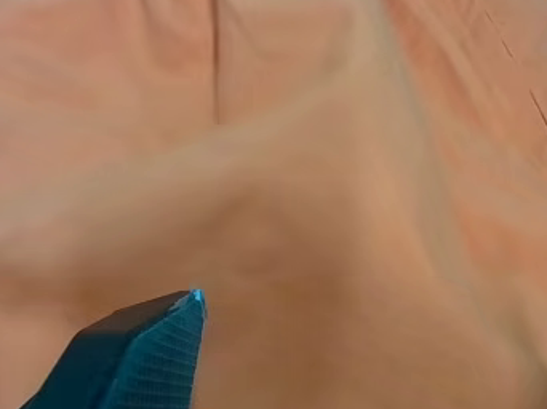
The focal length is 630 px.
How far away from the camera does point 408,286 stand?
0.370 feet

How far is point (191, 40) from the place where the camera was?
0.599ft

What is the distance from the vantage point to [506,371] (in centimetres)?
10.6

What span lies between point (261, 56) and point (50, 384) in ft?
0.375

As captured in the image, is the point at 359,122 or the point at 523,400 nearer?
the point at 523,400

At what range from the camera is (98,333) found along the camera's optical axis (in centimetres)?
8.2

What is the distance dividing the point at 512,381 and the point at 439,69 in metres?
0.108

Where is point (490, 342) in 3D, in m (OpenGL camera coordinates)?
(0.039, -0.025, -0.109)

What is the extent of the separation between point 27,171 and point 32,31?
0.186 ft

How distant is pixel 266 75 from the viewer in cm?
16.4

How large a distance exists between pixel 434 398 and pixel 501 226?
0.199ft

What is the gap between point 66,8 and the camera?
0.190 metres

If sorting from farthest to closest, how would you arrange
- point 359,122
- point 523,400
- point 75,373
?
point 359,122, point 523,400, point 75,373

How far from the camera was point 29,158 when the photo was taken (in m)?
0.149

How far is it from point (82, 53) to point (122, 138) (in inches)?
1.44

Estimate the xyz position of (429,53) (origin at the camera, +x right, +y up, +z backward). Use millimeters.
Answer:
(47, 46, -190)

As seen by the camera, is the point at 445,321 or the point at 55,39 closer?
the point at 445,321

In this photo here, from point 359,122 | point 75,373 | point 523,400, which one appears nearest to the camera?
point 75,373

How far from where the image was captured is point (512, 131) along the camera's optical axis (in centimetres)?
17.4

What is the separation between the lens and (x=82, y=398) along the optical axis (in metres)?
0.069

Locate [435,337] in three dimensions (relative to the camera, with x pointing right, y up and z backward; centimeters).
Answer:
(2.9, -2.4, -10.8)
